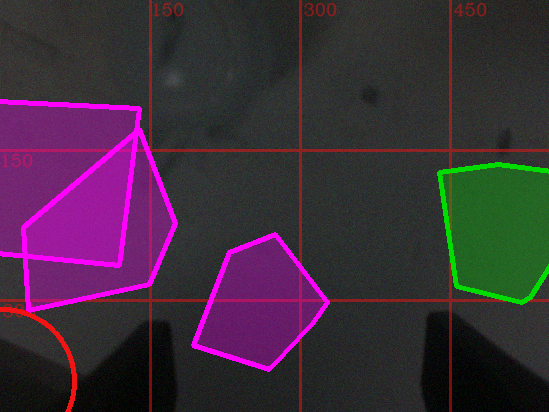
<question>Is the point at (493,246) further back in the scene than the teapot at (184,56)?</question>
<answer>yes</answer>
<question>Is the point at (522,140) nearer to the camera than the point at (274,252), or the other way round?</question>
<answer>point at (522,140)</answer>
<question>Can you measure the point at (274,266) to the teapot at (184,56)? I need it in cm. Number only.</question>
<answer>13.7</answer>
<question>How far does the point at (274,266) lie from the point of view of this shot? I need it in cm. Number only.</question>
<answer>29.7</answer>
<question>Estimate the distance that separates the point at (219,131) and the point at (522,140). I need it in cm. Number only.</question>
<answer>15.4</answer>
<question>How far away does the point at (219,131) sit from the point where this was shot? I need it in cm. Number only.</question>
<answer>28.2</answer>
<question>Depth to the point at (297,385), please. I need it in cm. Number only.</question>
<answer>31.4</answer>
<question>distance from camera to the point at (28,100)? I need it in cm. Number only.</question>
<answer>29.9</answer>
